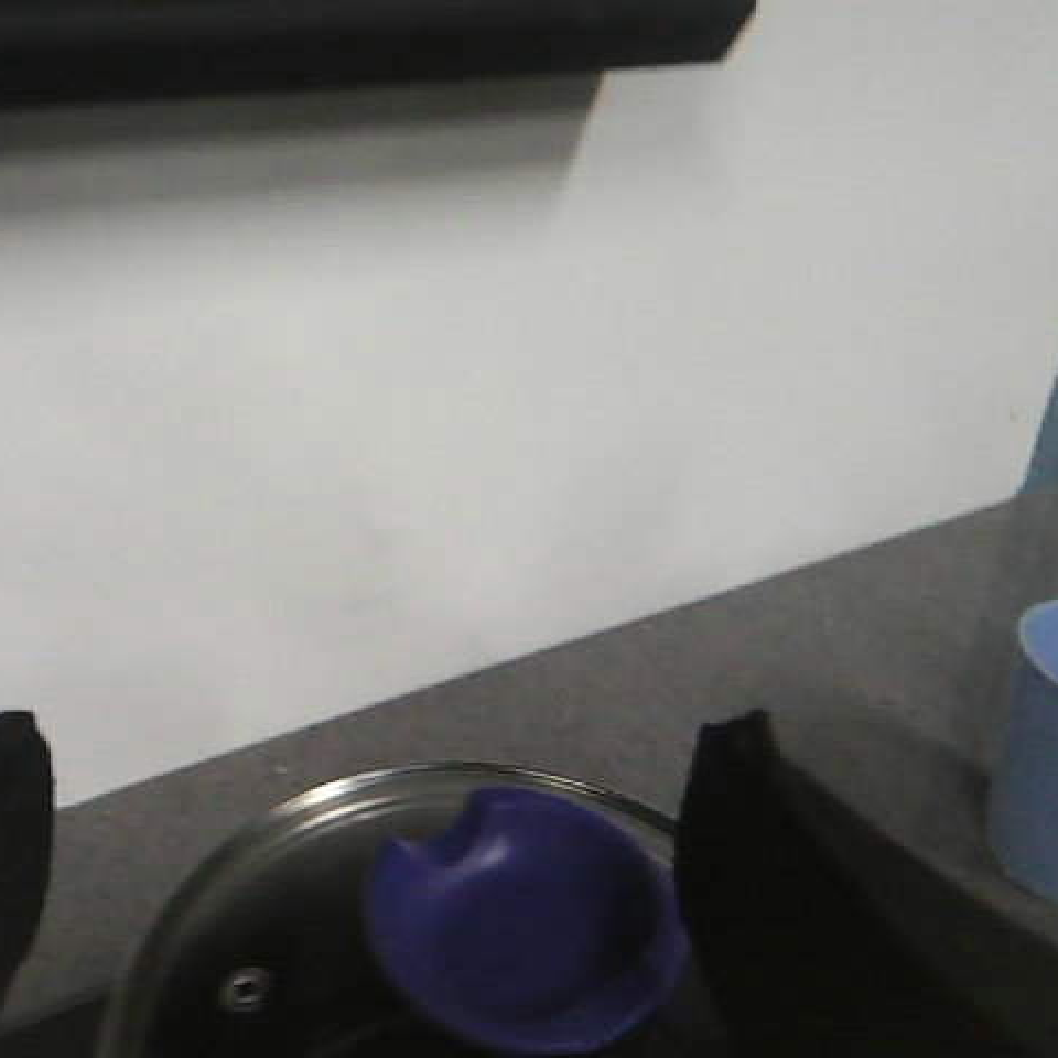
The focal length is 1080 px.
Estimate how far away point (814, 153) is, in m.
0.534
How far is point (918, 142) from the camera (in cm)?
56.5
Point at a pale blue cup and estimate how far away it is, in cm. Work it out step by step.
Location: (1032, 821)
Opposite edges: (1033, 607), (1033, 889)
Apparent size = 889 - 607 = 282 px
Physical size ≈ 11.6 cm
Depth = focal length * physical size / apparent size = 1080 * 11.6 / 282 = 44.4 cm
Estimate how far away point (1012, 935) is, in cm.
7.3
